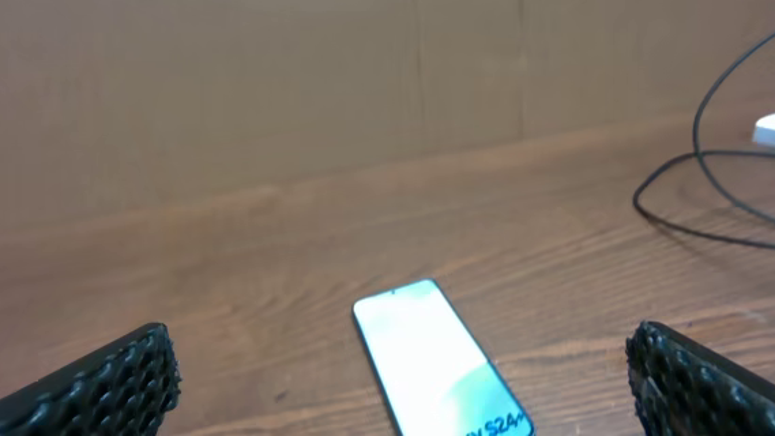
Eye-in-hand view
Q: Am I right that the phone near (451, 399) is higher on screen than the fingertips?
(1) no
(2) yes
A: 1
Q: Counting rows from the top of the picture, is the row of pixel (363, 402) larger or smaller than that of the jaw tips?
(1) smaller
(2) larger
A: 2
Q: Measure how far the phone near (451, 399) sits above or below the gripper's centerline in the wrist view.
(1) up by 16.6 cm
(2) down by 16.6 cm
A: 2
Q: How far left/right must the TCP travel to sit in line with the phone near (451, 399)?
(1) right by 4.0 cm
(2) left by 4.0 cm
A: 1
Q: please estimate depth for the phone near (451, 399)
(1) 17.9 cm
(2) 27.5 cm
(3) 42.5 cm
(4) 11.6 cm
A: 2
